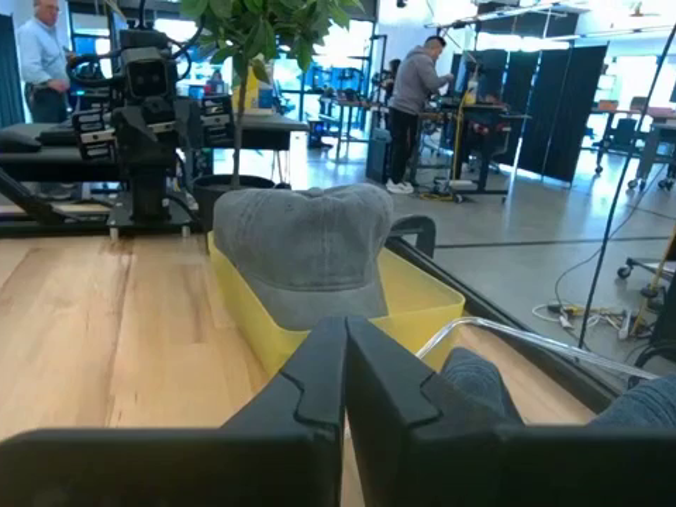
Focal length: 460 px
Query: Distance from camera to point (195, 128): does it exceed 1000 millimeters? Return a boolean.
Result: False
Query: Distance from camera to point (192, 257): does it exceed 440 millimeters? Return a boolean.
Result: True
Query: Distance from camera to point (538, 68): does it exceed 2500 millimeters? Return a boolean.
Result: True
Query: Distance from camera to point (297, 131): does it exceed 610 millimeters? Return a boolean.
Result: True
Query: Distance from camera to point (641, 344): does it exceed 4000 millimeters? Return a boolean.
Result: False
